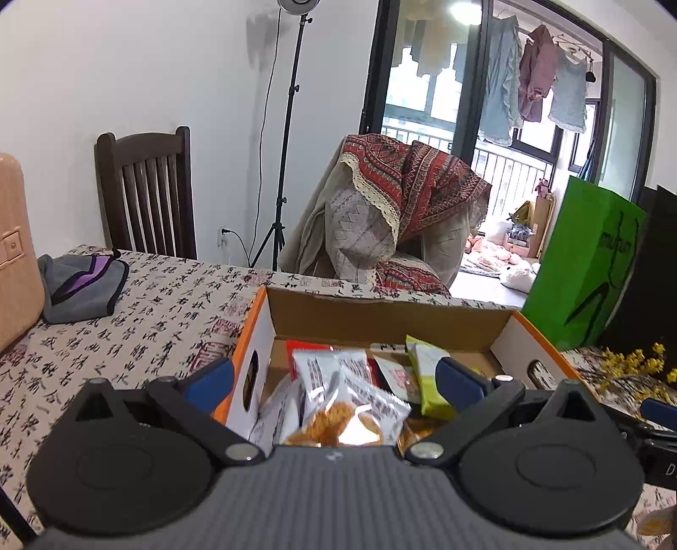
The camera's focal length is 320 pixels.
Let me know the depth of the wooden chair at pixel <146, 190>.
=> The camera sees the wooden chair at pixel <146, 190> at a depth of 73.1 centimetres.
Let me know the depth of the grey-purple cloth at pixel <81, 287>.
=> The camera sees the grey-purple cloth at pixel <81, 287> at a depth of 35.8 centimetres.
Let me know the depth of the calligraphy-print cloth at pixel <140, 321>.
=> The camera sees the calligraphy-print cloth at pixel <140, 321> at a depth of 35.1 centimetres.
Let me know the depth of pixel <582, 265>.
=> The camera sees pixel <582, 265> at a depth of 36.1 centimetres.
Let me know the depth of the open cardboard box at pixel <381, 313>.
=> The camera sees the open cardboard box at pixel <381, 313> at a depth of 36.4 centimetres.
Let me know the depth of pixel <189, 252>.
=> The camera sees pixel <189, 252> at a depth of 100.3 centimetres.
